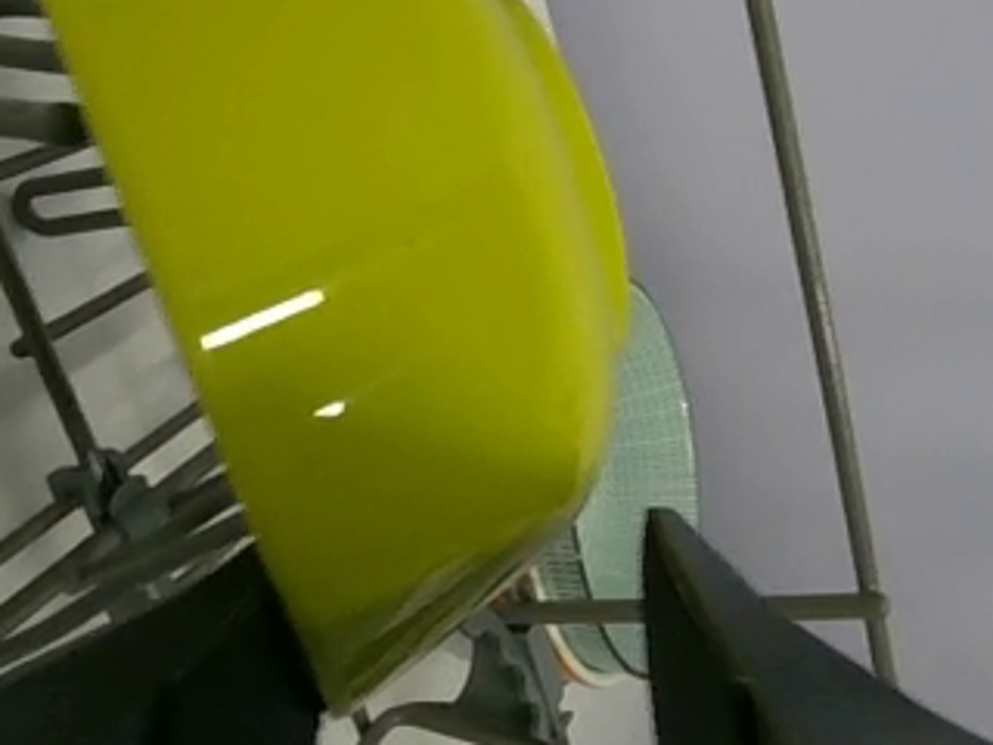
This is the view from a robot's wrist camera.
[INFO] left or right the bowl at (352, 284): Left.
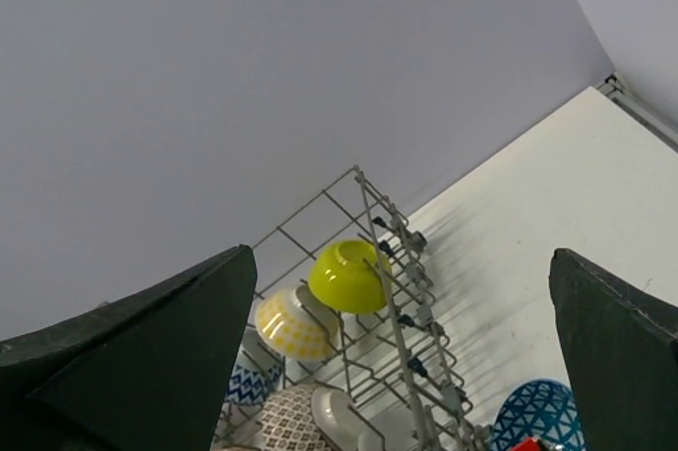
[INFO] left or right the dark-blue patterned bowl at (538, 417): Right.
